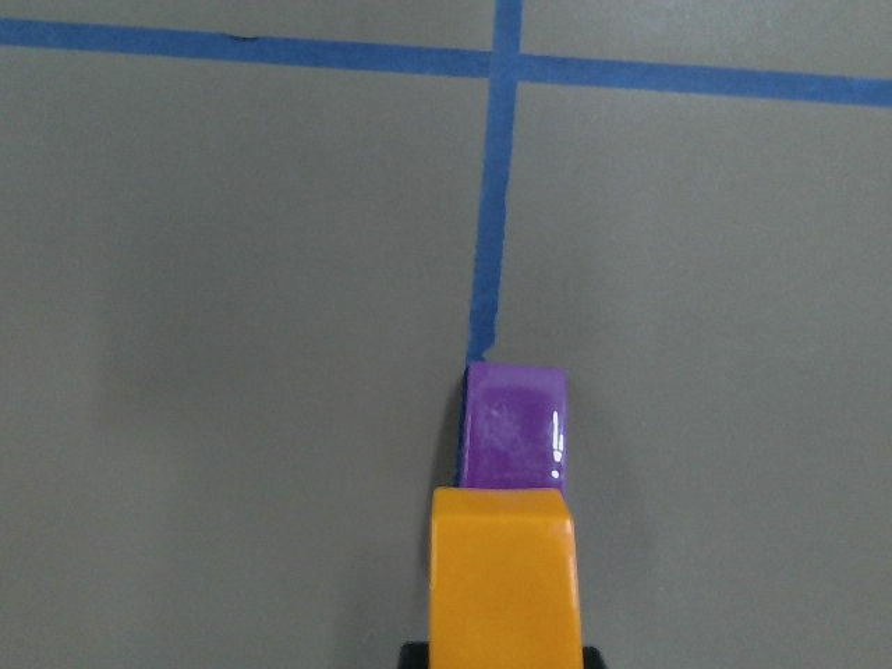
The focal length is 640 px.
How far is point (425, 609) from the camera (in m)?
0.223
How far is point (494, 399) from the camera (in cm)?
19.8
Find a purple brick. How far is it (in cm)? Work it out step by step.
Pixel: (516, 404)
Opposite edges: (464, 424), (564, 431)
Span in pixels = √((564 − 464)² + (431 − 424)²) = 100 px
Physical span ≈ 3.1 cm
Depth = focal length × physical span ÷ span in pixels = 640 × 3.1 ÷ 100 = 19.8 cm
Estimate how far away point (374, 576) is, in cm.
22.4
